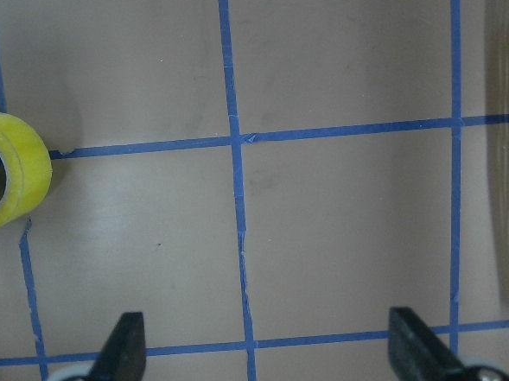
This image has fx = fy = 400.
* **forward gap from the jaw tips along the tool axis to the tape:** 21.9 cm.
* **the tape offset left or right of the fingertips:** Left 21.1 cm.
